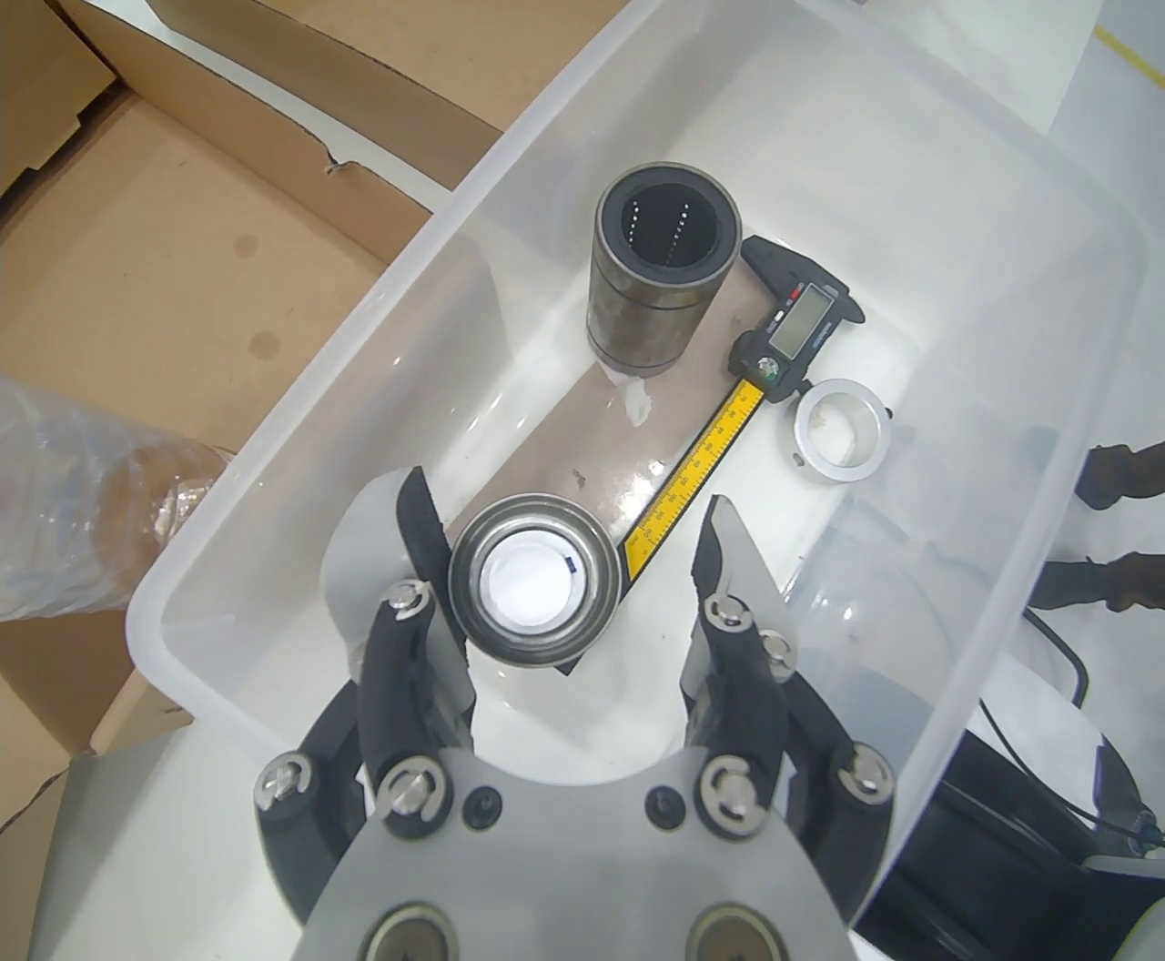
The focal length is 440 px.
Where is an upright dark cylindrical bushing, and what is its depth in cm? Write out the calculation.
Location: (660, 273)
Opposite edges: (594, 234), (710, 299)
Size in pixels = √((710 − 594)² + (299 − 234)²) = 133 px
Real size ≈ 4.6 cm
Depth = focal length × real size / size in pixels = 440 × 4.6 / 133 = 15.2 cm
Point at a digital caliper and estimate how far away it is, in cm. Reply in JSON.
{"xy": [792, 328], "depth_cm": 20.4}
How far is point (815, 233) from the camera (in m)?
0.222
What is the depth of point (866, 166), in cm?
19.6
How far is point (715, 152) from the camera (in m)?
0.219
